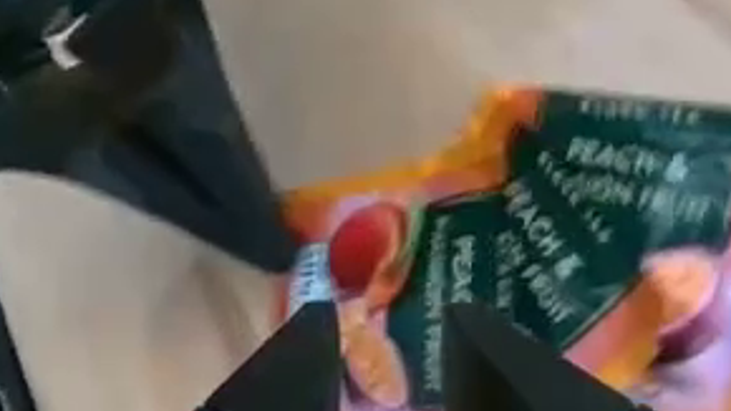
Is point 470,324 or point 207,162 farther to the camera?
point 207,162

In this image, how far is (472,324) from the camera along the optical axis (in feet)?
0.321

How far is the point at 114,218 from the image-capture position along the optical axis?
26.6 centimetres

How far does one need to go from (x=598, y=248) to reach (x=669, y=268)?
14 millimetres

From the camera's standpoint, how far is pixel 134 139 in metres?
0.203

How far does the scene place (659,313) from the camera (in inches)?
5.94

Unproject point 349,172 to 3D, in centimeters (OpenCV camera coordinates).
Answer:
(-0.4, -0.8, 20.9)

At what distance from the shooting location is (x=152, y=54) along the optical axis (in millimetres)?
198

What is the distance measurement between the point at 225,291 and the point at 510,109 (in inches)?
3.84

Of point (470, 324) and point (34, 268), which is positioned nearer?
point (470, 324)

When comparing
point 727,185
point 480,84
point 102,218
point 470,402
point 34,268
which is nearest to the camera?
point 470,402

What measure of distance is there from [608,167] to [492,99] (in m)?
0.033

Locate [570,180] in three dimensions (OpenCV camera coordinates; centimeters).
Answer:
(4.1, -0.5, 16.7)

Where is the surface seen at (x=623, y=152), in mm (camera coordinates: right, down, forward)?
(50, -10, 161)

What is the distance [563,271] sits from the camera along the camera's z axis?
0.164m

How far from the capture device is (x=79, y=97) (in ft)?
0.635

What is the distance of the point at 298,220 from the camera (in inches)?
8.46

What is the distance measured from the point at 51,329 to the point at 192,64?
126mm

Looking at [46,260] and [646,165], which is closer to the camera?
[646,165]

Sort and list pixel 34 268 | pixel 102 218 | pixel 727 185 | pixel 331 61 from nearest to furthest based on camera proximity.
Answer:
1. pixel 727 185
2. pixel 331 61
3. pixel 102 218
4. pixel 34 268

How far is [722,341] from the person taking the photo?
145mm

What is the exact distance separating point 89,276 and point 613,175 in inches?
7.08

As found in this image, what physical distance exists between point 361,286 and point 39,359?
144 mm
